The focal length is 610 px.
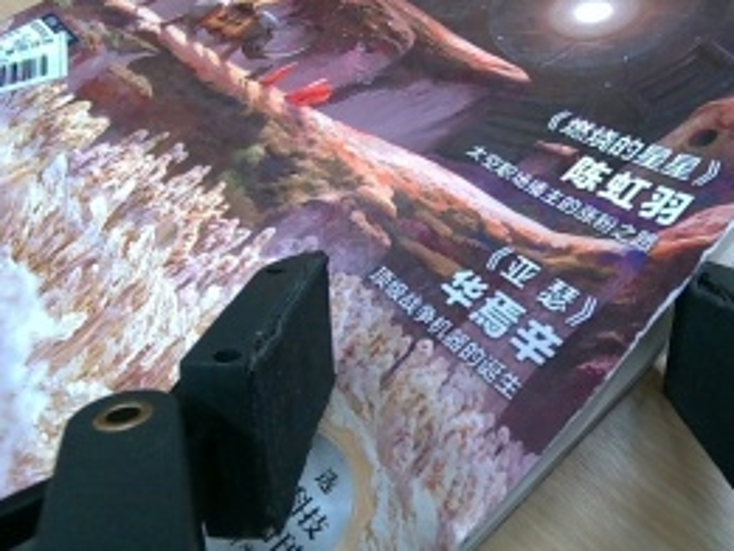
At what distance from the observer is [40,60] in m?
0.188

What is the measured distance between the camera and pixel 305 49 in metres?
0.165

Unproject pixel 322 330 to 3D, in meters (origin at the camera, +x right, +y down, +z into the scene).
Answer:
(-0.006, 0.008, 0.090)

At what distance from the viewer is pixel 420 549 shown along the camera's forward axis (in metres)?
0.079

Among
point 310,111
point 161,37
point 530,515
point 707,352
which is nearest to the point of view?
point 707,352

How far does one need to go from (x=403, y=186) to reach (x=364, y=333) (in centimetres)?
3.3

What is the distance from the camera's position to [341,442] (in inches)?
3.53

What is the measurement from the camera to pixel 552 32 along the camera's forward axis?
139 millimetres

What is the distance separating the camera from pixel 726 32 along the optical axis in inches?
4.66

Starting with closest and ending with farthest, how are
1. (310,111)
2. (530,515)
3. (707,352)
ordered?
(707,352) → (530,515) → (310,111)

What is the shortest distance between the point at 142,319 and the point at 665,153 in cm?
9.5

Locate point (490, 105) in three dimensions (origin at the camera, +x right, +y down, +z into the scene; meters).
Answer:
(0.026, -0.036, 0.127)

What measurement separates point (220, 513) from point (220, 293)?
44 millimetres

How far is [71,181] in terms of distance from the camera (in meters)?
0.146

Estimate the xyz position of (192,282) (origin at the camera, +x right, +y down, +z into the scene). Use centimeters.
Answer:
(-3.0, 0.1, 11.4)

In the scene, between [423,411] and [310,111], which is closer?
[423,411]

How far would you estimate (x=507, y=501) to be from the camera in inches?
3.17

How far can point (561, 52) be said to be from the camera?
0.133 meters

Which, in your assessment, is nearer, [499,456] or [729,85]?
[499,456]

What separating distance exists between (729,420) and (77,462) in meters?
0.074

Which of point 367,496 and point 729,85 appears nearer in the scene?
point 367,496

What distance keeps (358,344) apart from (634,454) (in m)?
0.052

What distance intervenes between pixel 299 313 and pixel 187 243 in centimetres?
4.8
